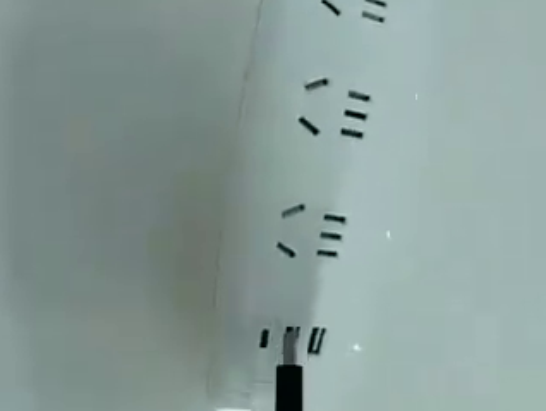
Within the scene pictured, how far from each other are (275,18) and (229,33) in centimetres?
1.5

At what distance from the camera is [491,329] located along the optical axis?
14.2 centimetres

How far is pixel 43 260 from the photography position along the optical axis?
11.3 centimetres

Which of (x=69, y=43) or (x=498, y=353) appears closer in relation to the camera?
(x=69, y=43)

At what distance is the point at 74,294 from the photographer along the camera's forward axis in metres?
0.118

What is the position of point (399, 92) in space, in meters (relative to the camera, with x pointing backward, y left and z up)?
(-0.114, -0.042, 0.039)

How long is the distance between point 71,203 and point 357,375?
0.430 ft

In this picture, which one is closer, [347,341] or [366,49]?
[366,49]

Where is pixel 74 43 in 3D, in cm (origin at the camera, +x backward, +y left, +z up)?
(-9.9, 6.5, 5.6)

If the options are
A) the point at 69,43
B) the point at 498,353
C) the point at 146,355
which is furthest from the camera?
the point at 498,353

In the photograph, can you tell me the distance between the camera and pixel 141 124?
0.108 meters

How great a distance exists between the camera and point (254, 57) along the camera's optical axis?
0.352 ft

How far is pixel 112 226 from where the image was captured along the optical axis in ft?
0.374

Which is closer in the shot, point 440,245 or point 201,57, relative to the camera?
point 201,57

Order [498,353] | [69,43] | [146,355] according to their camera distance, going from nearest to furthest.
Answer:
[69,43], [146,355], [498,353]

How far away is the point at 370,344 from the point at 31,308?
0.138 meters

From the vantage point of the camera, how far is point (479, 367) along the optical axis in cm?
14.7

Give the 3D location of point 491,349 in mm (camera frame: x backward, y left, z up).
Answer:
(-146, -109, -69)

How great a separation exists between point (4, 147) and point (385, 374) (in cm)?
17.8

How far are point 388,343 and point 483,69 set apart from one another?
0.382ft

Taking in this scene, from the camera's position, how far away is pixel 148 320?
12.3 centimetres

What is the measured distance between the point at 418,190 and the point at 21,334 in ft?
0.550

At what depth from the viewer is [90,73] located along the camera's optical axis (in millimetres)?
102
